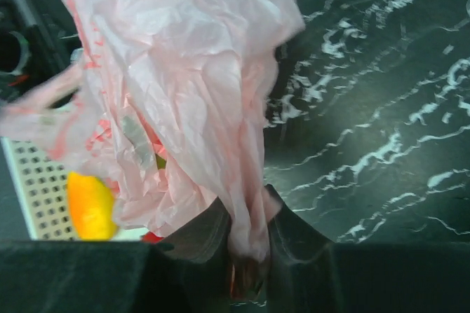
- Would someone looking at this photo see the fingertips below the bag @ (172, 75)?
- yes
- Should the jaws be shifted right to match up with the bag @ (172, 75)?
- no
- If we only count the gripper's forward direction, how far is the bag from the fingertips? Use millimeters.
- 30mm
